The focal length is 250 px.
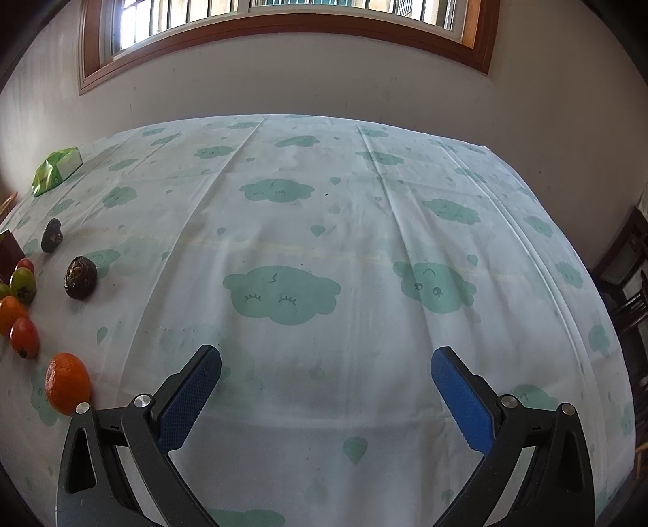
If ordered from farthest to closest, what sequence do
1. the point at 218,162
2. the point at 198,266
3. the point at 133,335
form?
the point at 218,162 > the point at 198,266 > the point at 133,335

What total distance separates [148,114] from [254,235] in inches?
35.42

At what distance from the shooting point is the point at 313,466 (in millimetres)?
90

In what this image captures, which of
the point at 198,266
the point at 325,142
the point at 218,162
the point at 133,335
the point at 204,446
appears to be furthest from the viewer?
the point at 325,142

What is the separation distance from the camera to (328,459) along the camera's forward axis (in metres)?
0.09

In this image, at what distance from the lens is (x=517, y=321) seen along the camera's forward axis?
15.2 centimetres

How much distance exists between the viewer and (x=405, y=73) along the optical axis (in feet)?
1.70

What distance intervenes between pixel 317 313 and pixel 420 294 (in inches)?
2.83

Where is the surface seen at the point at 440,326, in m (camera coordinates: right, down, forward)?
(0.074, 0.033, 0.146)

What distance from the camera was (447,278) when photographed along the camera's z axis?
0.17m

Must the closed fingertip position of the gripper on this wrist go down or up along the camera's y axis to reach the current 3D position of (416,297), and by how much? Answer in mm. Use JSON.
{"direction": "up", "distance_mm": 21}

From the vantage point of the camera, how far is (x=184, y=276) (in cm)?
15.4

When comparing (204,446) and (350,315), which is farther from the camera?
(350,315)

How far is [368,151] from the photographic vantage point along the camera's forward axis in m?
0.32

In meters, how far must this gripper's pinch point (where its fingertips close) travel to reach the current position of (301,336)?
0.02

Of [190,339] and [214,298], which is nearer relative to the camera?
[190,339]

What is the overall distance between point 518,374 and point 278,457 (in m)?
0.16

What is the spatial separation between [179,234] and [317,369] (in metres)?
0.15

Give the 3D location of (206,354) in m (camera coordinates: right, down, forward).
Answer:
(-0.053, 0.036, 0.098)

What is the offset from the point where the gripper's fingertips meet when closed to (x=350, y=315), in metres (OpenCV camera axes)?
(0.014, -0.012, 0.018)

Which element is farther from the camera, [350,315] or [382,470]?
[350,315]

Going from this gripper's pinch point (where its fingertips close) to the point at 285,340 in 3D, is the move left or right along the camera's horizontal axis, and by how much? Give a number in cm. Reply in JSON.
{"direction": "left", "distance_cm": 2.3}

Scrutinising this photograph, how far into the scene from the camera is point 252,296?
15.0 cm

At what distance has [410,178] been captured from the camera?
0.918ft

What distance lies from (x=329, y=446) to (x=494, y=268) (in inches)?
7.73

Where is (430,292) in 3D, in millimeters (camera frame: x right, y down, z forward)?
(74, 12, 164)
